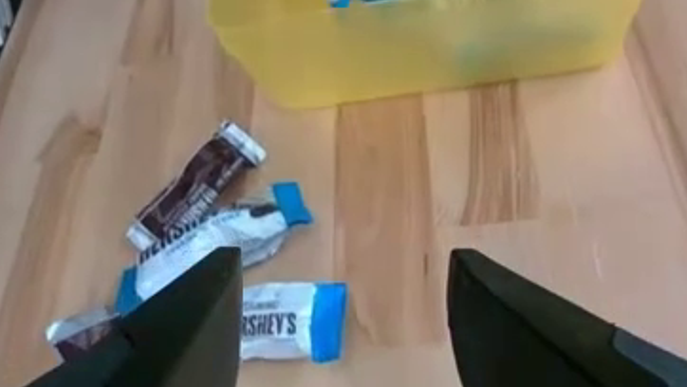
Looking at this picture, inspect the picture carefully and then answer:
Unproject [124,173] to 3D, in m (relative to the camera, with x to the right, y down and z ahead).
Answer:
(-0.116, -0.011, 0.317)

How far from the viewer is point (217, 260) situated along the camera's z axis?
0.097 m

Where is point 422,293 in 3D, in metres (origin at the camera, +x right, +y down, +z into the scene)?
(0.031, 0.040, 0.249)

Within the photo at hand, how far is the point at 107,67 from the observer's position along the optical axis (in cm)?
36.5

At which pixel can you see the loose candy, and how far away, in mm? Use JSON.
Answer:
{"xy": [205, 228], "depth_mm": 264}

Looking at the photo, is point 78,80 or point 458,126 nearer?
point 458,126

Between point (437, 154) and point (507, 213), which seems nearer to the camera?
point (507, 213)

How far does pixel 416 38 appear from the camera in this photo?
0.265 metres

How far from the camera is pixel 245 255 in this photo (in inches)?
10.43

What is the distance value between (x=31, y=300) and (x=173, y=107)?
12.4cm

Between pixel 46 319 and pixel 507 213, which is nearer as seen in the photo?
pixel 507 213

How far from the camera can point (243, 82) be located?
331 millimetres

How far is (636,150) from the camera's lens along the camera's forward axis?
259 mm

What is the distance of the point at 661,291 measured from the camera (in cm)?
23.0

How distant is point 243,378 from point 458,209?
11.3cm

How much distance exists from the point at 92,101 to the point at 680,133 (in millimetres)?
302

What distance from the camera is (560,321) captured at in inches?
3.16

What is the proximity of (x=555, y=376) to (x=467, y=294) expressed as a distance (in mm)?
25
